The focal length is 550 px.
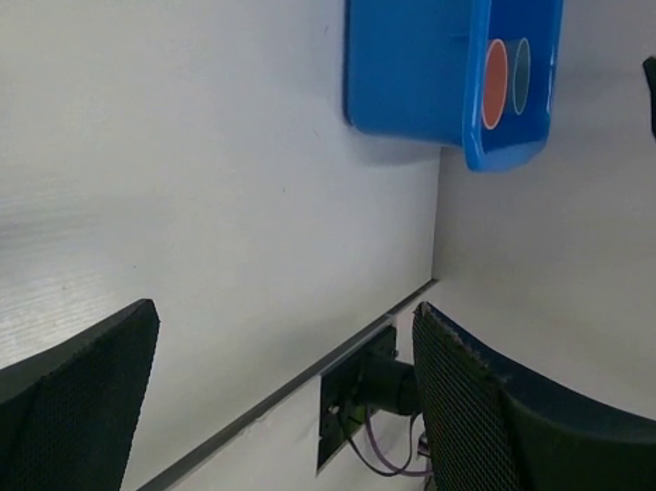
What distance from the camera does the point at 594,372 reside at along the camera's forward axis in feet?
2.724

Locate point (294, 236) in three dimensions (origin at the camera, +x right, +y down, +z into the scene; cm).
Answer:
(-3.2, -0.9, 51.9)

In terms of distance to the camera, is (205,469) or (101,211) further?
(205,469)

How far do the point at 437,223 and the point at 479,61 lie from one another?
1.503ft

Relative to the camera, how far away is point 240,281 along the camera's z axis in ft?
1.496

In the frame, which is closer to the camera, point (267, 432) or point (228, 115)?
point (228, 115)

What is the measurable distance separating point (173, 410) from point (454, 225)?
0.597m

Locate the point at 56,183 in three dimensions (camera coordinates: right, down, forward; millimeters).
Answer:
(-150, -34, 297)

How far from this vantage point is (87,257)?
0.321m

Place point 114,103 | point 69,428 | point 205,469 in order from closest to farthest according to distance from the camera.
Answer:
1. point 69,428
2. point 114,103
3. point 205,469

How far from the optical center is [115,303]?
0.344m

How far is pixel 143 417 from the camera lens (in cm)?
38.0

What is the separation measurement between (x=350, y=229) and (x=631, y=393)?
1.682 ft

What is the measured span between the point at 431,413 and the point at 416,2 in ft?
1.475

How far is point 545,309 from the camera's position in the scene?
0.846 meters

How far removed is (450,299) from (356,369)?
30.9cm

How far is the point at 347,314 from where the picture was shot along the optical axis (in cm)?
64.6

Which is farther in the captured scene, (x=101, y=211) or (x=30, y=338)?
(x=101, y=211)

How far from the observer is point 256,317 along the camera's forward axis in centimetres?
48.2

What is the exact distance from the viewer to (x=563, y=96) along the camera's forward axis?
0.775m

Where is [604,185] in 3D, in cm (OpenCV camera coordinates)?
(38.0, -8.2, 77.3)

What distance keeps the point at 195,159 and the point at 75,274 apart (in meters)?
0.121

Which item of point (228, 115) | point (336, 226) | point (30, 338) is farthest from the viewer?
point (336, 226)
